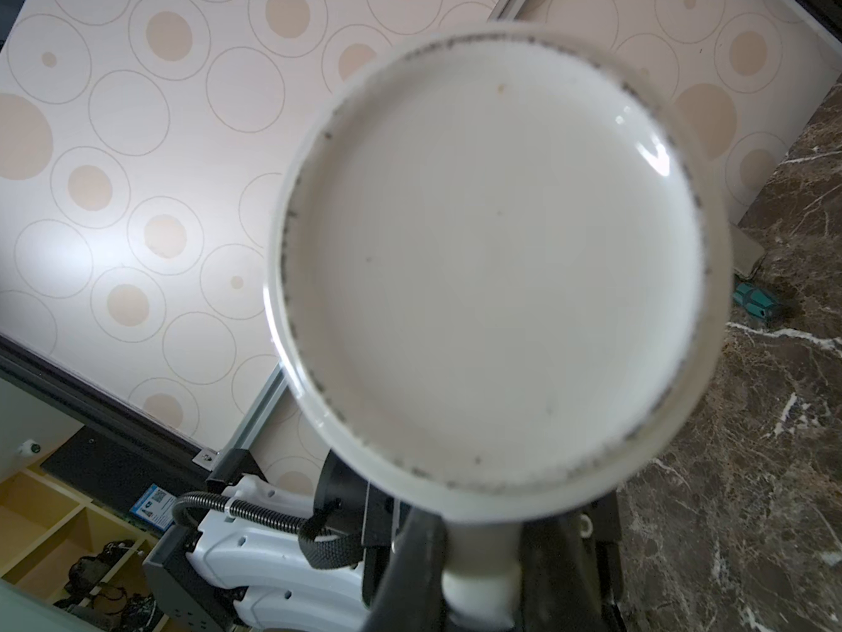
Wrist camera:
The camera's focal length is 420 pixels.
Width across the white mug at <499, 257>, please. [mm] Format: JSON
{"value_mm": 72}
